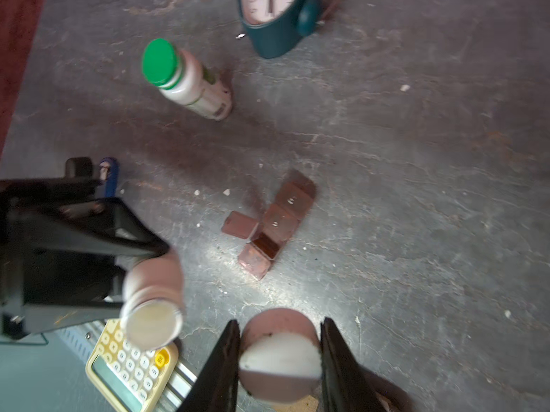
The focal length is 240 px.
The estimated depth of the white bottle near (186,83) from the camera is 24.3 centimetres.
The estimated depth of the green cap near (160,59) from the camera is 22.7 centimetres.
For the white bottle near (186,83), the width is 4.8 centimetres.
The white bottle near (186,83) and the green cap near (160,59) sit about 2.8 centimetres from each other.
